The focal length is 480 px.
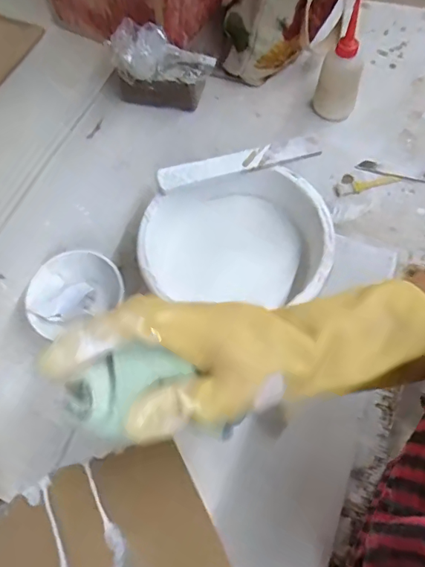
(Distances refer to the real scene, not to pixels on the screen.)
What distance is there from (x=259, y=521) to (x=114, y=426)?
321 mm

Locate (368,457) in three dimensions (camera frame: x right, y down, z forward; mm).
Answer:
(171, 190, 539)

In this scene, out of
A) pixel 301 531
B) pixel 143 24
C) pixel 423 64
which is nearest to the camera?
pixel 301 531

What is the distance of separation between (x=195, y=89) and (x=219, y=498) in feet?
1.77

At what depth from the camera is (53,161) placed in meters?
0.71

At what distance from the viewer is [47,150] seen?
0.72 m

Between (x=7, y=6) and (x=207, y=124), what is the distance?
0.52m

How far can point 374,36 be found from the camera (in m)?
0.81

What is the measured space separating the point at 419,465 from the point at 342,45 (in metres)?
0.56

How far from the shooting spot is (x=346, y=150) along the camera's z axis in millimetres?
689

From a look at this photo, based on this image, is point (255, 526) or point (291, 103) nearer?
point (255, 526)

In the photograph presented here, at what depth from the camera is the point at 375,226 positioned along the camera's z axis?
644 mm

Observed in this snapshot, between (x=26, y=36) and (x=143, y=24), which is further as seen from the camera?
(x=26, y=36)

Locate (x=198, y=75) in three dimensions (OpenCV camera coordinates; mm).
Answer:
(-21, -305, 693)

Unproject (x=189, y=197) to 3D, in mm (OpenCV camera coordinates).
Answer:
(-28, -103, 575)

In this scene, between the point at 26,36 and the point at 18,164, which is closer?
the point at 18,164

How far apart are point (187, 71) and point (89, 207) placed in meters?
0.25

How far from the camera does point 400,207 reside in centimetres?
65.8

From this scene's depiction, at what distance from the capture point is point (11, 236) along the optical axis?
66.7cm

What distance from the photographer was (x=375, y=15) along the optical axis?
2.647ft

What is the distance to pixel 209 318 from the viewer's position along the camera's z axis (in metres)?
0.30

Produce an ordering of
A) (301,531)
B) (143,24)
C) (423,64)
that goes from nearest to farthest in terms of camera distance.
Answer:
(301,531) < (143,24) < (423,64)

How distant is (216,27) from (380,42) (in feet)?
0.92
